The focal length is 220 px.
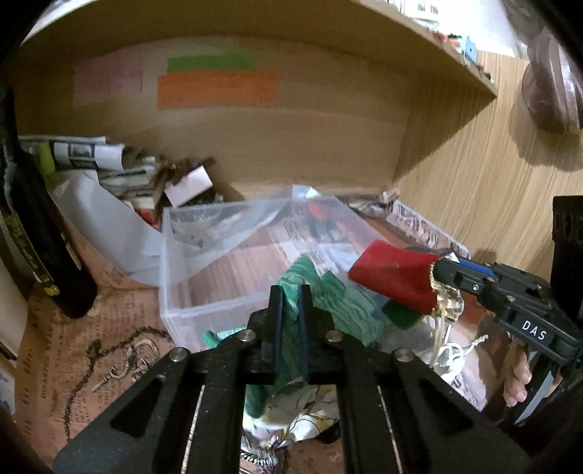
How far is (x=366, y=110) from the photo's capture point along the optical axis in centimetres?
39.1

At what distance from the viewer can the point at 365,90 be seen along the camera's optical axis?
0.36m

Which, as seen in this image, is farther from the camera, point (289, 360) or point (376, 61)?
point (376, 61)

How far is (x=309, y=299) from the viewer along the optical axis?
103 mm

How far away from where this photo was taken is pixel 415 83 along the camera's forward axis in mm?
366

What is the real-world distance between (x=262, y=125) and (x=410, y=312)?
1.172 feet

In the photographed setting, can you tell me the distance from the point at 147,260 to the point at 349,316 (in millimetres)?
271

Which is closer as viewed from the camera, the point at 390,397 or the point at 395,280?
the point at 390,397

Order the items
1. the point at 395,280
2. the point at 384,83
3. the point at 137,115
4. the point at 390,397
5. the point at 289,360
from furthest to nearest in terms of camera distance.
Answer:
the point at 384,83
the point at 137,115
the point at 395,280
the point at 289,360
the point at 390,397

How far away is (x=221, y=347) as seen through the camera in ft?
0.24

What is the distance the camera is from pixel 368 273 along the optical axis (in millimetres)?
154

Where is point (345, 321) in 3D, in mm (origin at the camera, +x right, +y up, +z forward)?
(33, -53, 128)

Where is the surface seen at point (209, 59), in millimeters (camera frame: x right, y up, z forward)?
(-131, 281, 256)

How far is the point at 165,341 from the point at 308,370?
0.649ft

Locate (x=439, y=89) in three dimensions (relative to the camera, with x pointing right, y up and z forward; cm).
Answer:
(31.0, 30.7, 31.5)

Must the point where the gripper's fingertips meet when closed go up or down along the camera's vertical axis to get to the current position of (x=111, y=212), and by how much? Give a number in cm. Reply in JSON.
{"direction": "up", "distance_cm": 6.5}

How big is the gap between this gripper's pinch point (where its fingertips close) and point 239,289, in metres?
0.15

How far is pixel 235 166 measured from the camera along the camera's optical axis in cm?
38.7

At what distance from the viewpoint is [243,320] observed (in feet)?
0.59

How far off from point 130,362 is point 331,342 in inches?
8.40

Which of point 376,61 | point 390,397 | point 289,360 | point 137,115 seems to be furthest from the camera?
point 376,61

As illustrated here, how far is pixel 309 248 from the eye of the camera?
13.90 inches

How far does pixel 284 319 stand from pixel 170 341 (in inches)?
6.53

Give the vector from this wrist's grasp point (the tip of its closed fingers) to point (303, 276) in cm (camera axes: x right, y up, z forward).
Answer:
(0.8, 0.9, 1.1)

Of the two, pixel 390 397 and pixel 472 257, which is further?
pixel 472 257

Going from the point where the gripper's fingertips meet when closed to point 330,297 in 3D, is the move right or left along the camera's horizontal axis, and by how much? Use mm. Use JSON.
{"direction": "right", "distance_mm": 25}

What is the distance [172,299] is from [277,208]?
0.22 meters
